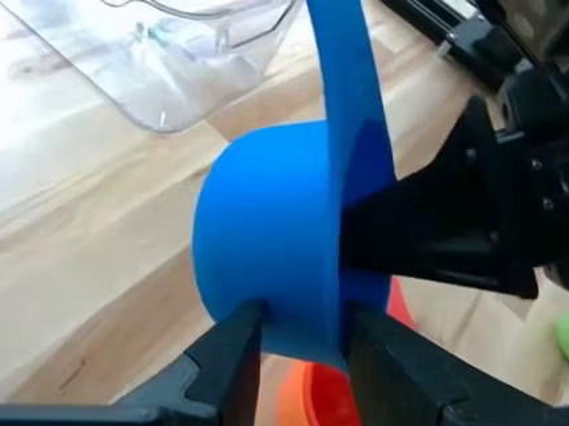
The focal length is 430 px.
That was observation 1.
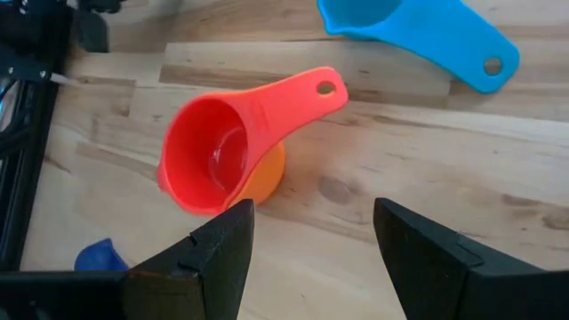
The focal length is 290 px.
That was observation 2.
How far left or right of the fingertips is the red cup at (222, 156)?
left by 0.07m
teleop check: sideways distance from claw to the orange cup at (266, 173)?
left by 0.03m
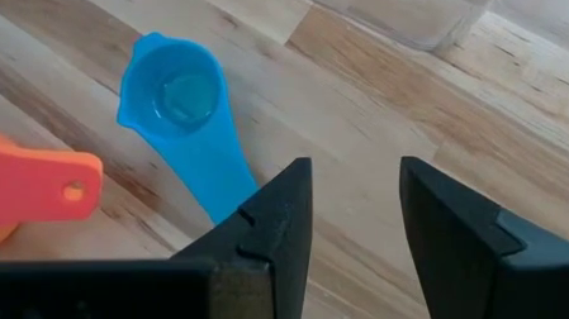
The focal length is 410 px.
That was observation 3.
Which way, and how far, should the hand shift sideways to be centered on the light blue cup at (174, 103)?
left by 0.10m
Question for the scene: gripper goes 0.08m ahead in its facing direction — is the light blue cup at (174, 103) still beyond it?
yes
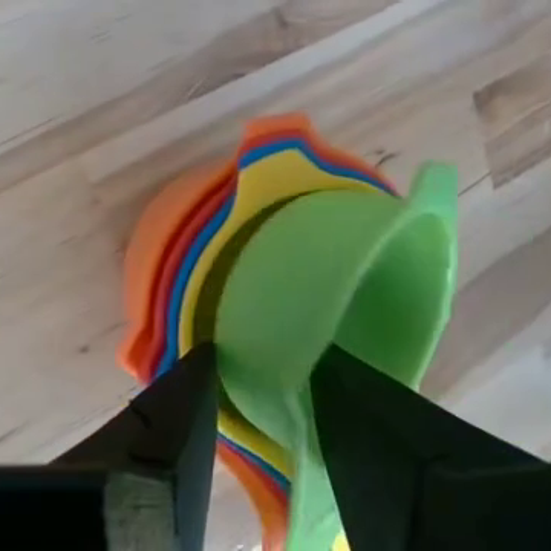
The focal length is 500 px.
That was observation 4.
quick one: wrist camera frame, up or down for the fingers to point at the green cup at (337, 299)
up
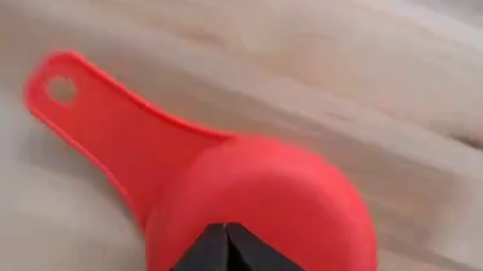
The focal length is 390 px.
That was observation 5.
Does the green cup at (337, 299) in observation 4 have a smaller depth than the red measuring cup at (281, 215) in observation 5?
yes
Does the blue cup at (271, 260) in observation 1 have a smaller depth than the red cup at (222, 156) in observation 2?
yes
